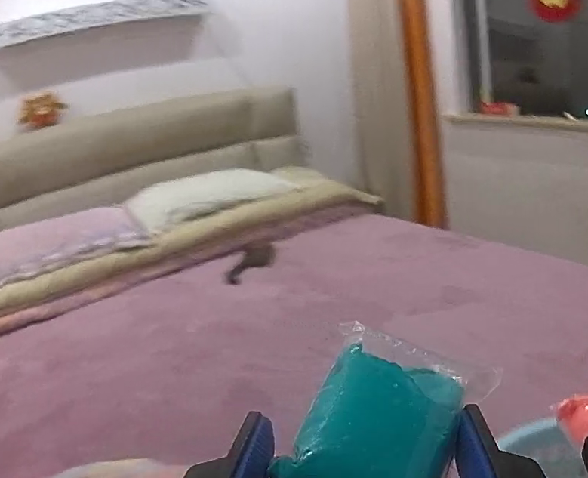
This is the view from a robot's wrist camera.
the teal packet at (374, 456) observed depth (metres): 0.10
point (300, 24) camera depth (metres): 2.54
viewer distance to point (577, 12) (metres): 1.58
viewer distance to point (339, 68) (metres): 2.71
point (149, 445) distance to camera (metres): 0.71
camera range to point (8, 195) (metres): 1.75
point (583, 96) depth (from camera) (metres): 1.67
